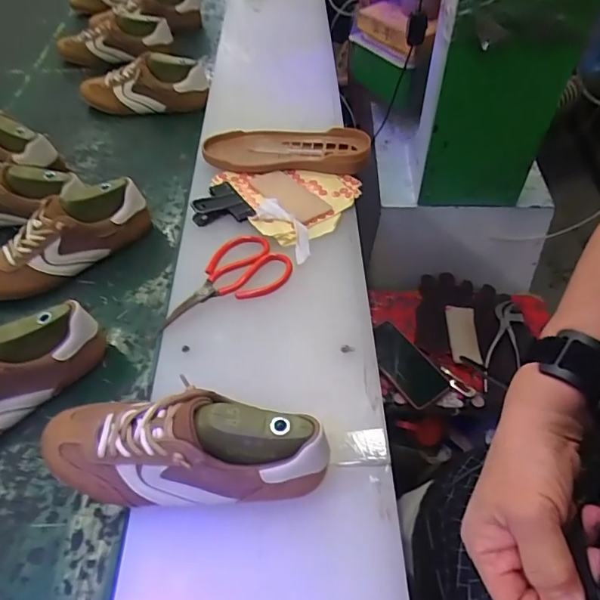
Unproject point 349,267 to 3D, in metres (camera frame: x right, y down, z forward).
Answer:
(0.066, -0.044, 0.641)

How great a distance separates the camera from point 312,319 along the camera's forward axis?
58.3 centimetres

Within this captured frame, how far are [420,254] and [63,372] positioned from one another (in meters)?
0.650

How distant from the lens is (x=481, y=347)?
0.853 m

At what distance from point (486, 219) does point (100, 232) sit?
0.648 m

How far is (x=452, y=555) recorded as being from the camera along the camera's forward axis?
1.573ft

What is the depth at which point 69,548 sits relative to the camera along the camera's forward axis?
46.9 centimetres

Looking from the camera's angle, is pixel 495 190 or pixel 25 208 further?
pixel 495 190

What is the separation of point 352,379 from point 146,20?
98.6 centimetres

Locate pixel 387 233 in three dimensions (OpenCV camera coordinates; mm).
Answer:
(162, -124, 891)

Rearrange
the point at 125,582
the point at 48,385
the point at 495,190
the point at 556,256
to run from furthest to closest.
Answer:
the point at 556,256
the point at 495,190
the point at 48,385
the point at 125,582

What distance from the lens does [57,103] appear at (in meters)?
1.016

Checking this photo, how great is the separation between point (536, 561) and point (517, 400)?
0.093m

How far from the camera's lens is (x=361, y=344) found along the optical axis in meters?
0.548

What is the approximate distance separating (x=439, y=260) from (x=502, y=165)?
0.220m

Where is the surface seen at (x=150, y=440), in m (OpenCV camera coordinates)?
(-0.127, 0.119, 0.405)

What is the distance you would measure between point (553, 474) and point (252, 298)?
0.390 metres

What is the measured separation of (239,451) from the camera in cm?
40.2

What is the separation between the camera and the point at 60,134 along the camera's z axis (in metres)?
0.973

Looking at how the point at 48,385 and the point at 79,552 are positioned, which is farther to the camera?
the point at 48,385

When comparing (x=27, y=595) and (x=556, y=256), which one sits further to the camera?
(x=556, y=256)

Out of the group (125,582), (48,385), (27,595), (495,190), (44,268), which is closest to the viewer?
(125,582)

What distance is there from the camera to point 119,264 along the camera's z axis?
2.364 ft
